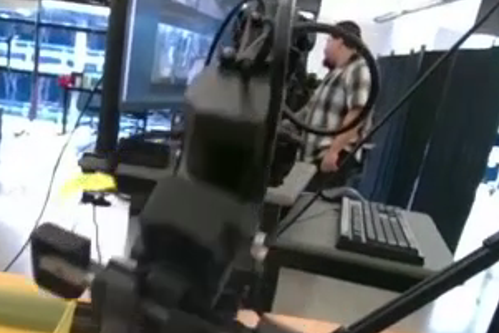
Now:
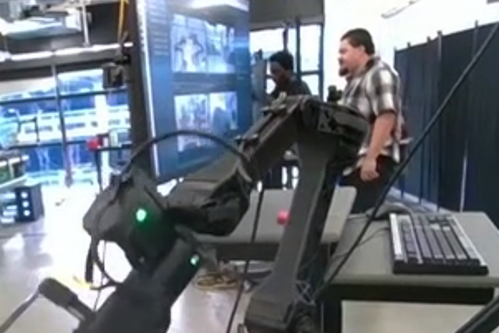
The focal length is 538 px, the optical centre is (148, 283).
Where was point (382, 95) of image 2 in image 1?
[358, 90]
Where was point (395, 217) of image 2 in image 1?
[347, 201]
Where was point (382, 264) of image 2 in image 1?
[326, 238]
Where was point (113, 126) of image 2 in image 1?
[89, 68]
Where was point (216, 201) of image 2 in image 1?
moved
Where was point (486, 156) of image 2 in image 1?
[438, 176]
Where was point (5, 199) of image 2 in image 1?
out of view
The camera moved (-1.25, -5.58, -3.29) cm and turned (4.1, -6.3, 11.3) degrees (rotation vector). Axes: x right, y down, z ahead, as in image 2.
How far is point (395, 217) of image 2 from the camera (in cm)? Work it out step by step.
Same point in image 1: (347, 201)
Lens distortion: small
Without the rotation = (347, 201) rotated by (-4.1, 6.3, -11.3) degrees = (397, 192)
Shift in y = 192 - 217 = -25 px
Pixels from centre = 192 - 283 = -91 px
Depth = (focal length * move down - pixels from centre * move ahead) / shift = (538 * (-5.58) - (-91) * (-3.29)) / (-25) = (-3002.04 - 299.39) / (-25) = -3301.43 / (-25) = 132.1 cm
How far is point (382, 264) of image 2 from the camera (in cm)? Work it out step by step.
Same point in image 1: (326, 238)
Lens distortion: small
Without the rotation = (326, 238) rotated by (-4.1, 6.3, -11.3) degrees = (384, 234)
Shift in y = 234 - 264 = -30 px
Pixels from centre = 234 - 283 = -49 px
Depth = (focal length * move down - pixels from centre * move ahead) / shift = (538 * (-5.58) - (-49) * (-3.29)) / (-30) = (-3002.04 - 161.21) / (-30) = -3163.25 / (-30) = 105.4 cm
